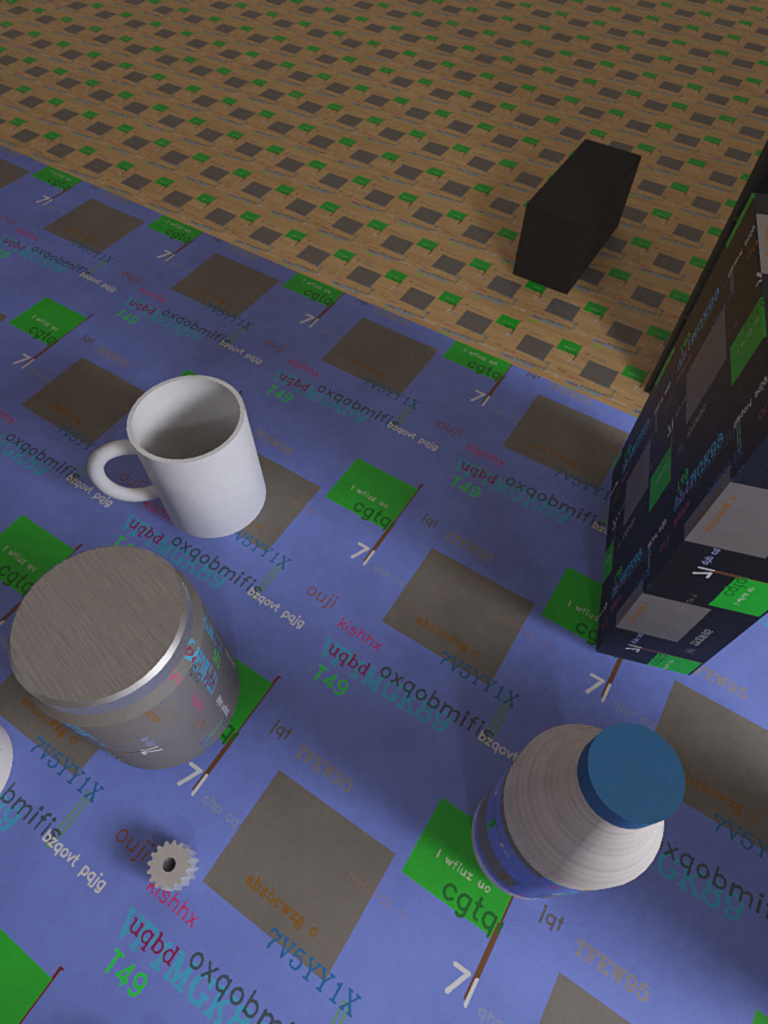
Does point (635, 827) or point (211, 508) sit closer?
point (635, 827)

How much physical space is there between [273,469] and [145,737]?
0.23 meters

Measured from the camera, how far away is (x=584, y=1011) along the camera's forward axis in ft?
1.03

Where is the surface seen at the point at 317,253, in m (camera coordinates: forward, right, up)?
(1.903, -0.200, 0.777)

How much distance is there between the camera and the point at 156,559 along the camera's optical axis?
314mm

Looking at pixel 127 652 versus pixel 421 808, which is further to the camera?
pixel 421 808

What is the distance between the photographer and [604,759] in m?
0.20

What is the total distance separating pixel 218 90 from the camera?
2.46 m

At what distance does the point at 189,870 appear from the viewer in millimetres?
337

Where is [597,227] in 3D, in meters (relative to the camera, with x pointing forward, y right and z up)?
(1.729, 0.583, 0.777)

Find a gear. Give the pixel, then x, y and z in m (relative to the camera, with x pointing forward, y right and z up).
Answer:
(165,863), at (0.337, -0.116, -0.187)

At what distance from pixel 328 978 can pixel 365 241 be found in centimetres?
193.5

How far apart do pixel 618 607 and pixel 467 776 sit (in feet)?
0.44

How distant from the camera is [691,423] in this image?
323 mm

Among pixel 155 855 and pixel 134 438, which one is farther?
pixel 134 438

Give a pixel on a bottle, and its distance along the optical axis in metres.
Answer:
(578,810), 0.215 metres

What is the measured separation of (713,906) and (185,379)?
1.442 feet

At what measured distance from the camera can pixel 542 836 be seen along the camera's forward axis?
23.1 centimetres

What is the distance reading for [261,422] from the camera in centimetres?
52.1
